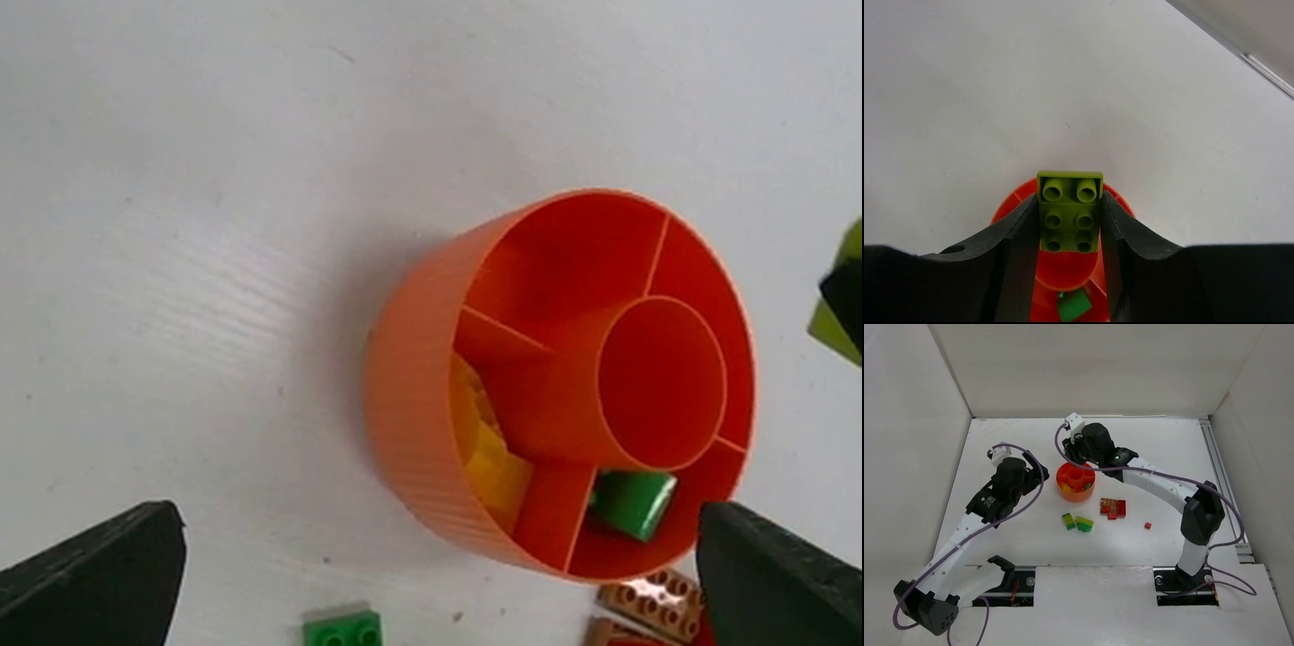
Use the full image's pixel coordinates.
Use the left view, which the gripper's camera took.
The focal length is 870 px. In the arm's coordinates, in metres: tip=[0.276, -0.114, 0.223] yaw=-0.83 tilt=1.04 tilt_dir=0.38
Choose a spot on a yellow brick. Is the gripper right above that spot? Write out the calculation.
Yellow brick: pixel (494, 462)
Where the gripper would land: (169, 492)
Gap right in the picture ≈ 0.107 m
Gap up in the picture ≈ 0.012 m
Picture right, in the arm's axes = (cos(yaw), sin(yaw)) = (cos(-0.83), sin(-0.83)) = (0.675, -0.738)
Picture up, in the arm's axes = (-sin(yaw), cos(yaw)) = (0.738, 0.675)
Move = gap right · picture right + gap up · picture up = 0.107 · (0.675, -0.738) + 0.012 · (0.738, 0.675) = (0.081, -0.071) m
New position = tip + move = (0.276, -0.114) + (0.081, -0.071) = (0.357, -0.185) m
Length of the move = √(0.081² + (-0.071)²) = 0.108 m
Lined up (within 0.02 m)? 0.108 ≥ 0.02, so no
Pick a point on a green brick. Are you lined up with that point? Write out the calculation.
Green brick: pixel (634, 505)
Where the gripper would land: (169, 492)
Gap right in the picture ≈ 0.171 m
Gap up in the picture ≈ -0.007 m
Picture right, in the arm's axes = (cos(yaw), sin(yaw)) = (cos(-0.83), sin(-0.83)) = (0.675, -0.738)
Picture up, in the arm's axes = (-sin(yaw), cos(yaw)) = (0.738, 0.675)
Move = gap right · picture right + gap up · picture up = 0.171 · (0.675, -0.738) + (-0.007) · (0.738, 0.675) = (0.110, -0.131) m
New position = tip + move = (0.276, -0.114) + (0.110, -0.131) = (0.386, -0.245) m
Length of the move = √(0.110² + (-0.131)²) = 0.171 m
Lined up (within 0.02 m)? 0.171 ≥ 0.02, so no
